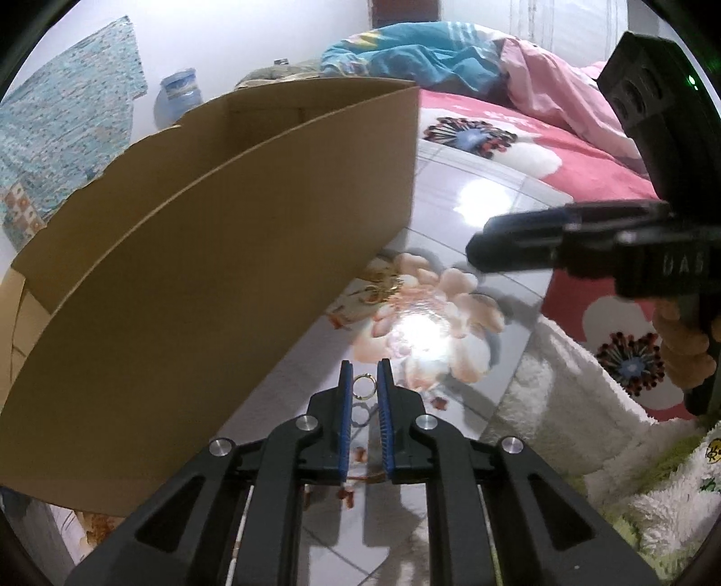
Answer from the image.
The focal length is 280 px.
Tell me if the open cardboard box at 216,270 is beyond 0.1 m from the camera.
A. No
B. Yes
A.
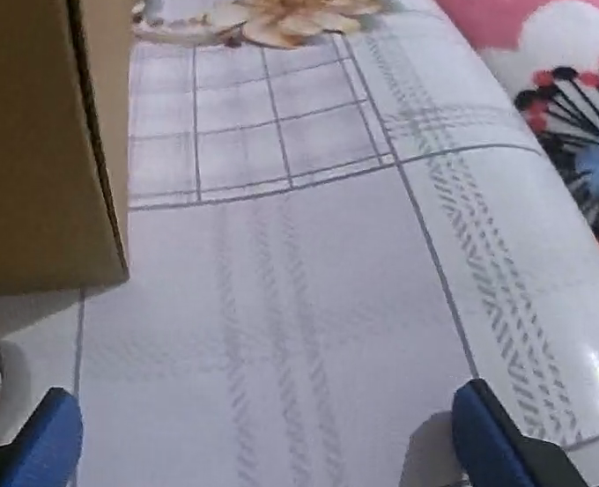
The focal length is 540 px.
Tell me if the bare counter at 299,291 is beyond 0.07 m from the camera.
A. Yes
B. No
A.
